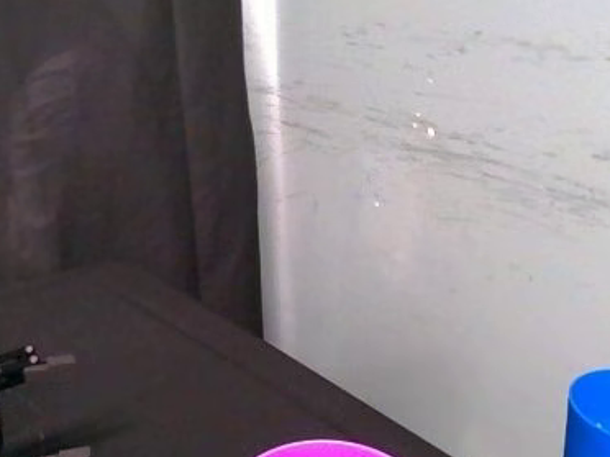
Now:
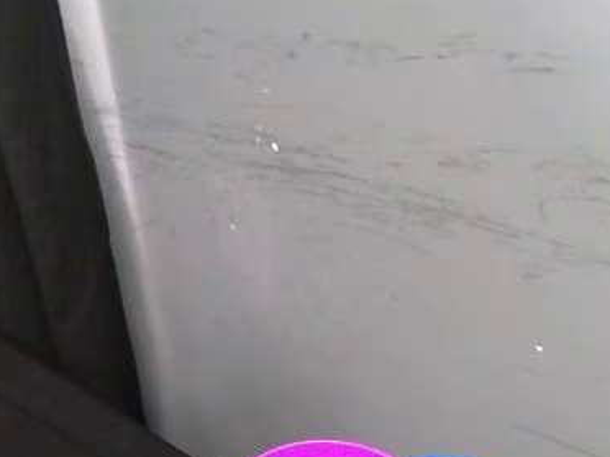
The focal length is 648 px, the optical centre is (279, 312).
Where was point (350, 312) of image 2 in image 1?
[484, 289]
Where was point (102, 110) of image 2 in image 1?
[263, 89]
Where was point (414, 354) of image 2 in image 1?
[543, 332]
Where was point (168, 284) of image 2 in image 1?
[302, 253]
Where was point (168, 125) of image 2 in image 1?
[326, 107]
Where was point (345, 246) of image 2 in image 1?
[488, 227]
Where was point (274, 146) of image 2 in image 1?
[430, 132]
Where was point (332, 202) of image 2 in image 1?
[481, 186]
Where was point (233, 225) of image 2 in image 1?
[378, 202]
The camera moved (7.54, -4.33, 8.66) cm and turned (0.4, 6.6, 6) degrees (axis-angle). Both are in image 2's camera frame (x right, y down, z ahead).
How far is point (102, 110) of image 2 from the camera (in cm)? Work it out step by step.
Same point in image 1: (263, 89)
Lens distortion: small
With the camera's turn undone = (263, 89) rotated by (-0.4, -6.6, -6) degrees = (165, 98)
Shift in x = 165 - 102 = 63 px
Pixels from centre = 165 - 279 = -114 px
Depth = (focal length · move right - pixels from centre · move ahead) / shift = (648 · 7.54 - (-114) · 8.66) / 63 = (4885.92 - (-987.24)) / 63 = 5873.16 / 63 = 93.2 cm
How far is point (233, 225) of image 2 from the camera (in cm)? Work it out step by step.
Same point in image 1: (378, 202)
Lens distortion: small
With the camera's turn undone = (378, 202) rotated by (-0.4, -6.6, -6) degrees = (291, 202)
Shift in x = 291 - 233 = 58 px
Pixels from centre = 291 - 279 = 12 px
Depth = (focal length · move right - pixels from centre · move ahead) / shift = (648 · 7.54 - 12 · 8.66) / 58 = (4885.92 - 103.92) / 58 = 4782 / 58 = 82.4 cm
